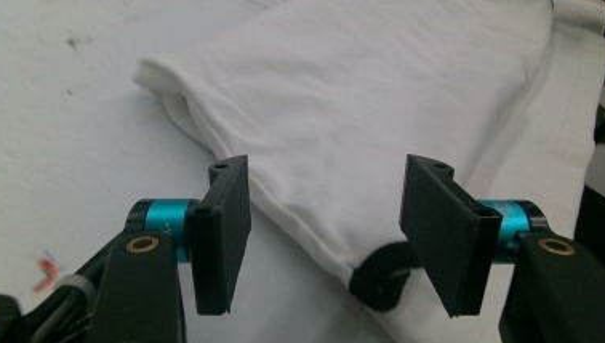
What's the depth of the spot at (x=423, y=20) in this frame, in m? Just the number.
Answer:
0.285
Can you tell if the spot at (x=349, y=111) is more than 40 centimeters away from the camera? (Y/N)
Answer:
N
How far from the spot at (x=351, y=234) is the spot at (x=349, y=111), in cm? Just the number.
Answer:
8.5
